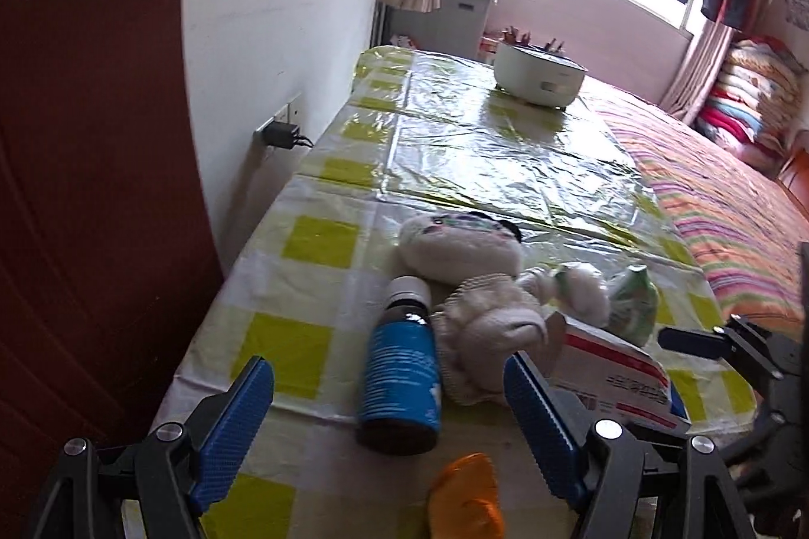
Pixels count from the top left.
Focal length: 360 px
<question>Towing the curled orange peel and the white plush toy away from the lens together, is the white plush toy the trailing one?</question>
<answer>no</answer>
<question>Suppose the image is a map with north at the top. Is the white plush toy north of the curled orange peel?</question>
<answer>yes</answer>
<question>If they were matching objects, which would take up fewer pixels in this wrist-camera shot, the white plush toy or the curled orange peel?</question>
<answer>the white plush toy</answer>
